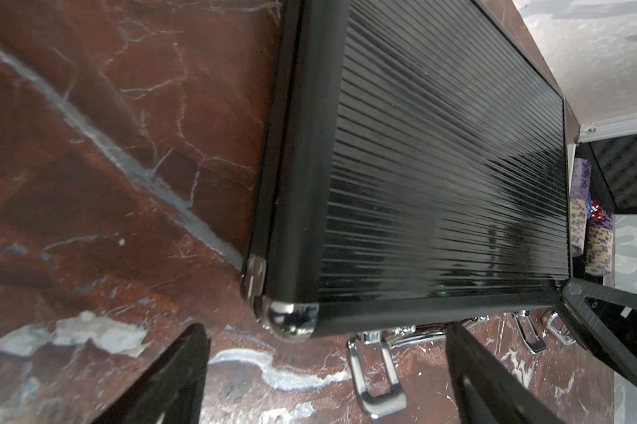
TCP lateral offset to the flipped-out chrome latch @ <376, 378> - 1.1 in to the right
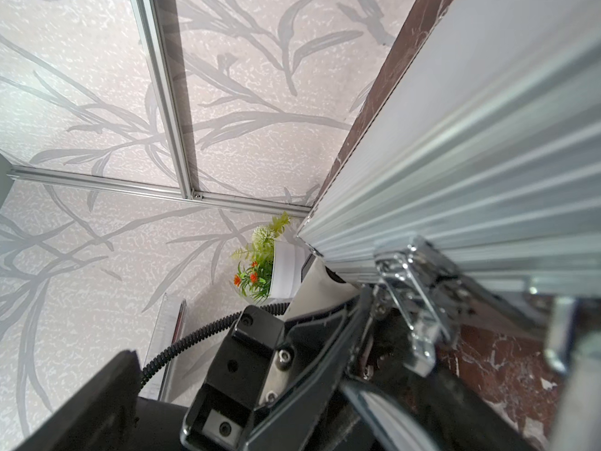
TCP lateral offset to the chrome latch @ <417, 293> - 1.7 in to the right
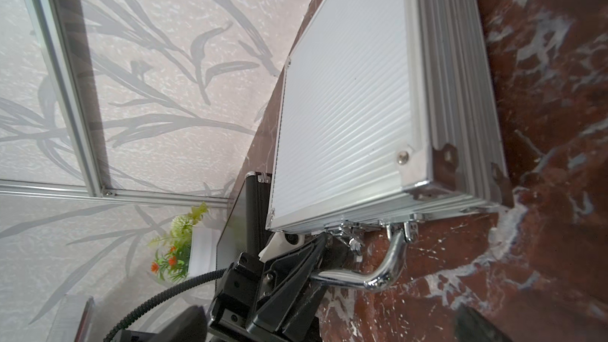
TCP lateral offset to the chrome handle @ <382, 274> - 1.4 in to the right
